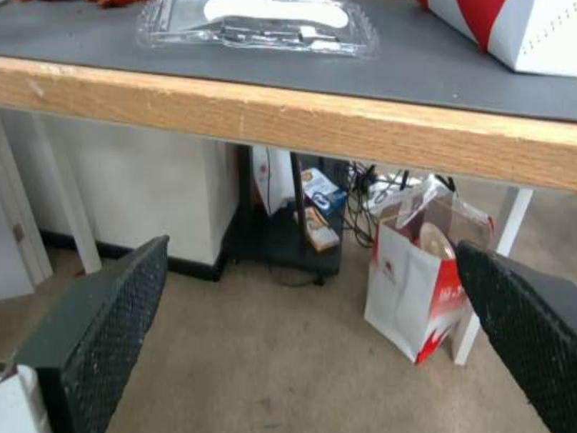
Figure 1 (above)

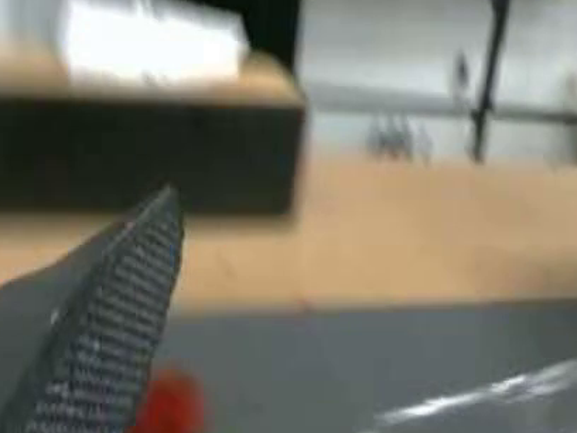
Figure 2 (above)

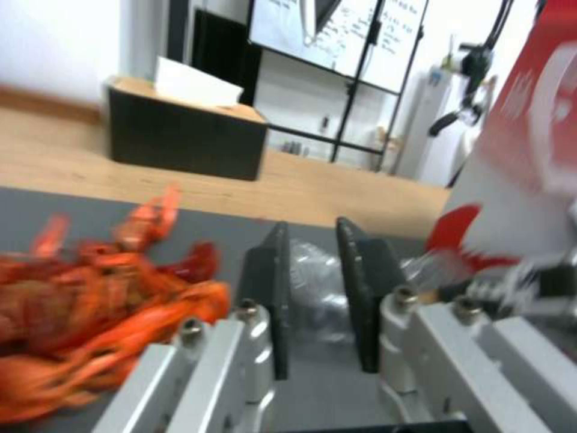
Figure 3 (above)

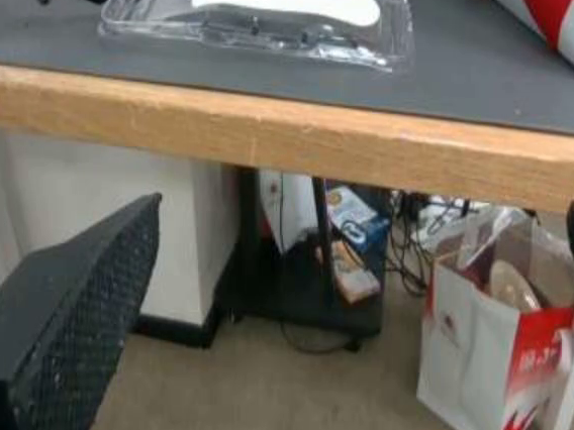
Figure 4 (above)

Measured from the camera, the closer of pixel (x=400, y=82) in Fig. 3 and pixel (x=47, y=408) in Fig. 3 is pixel (x=47, y=408) in Fig. 3.
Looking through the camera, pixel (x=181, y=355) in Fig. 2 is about 40 cm away.
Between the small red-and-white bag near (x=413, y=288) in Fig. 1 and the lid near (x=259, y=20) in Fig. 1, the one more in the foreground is the lid.
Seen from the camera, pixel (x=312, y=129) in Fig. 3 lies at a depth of 279 cm.
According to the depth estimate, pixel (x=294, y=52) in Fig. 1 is 29 cm from the camera.
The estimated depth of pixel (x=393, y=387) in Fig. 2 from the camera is 39 cm.
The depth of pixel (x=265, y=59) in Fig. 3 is 246 cm.
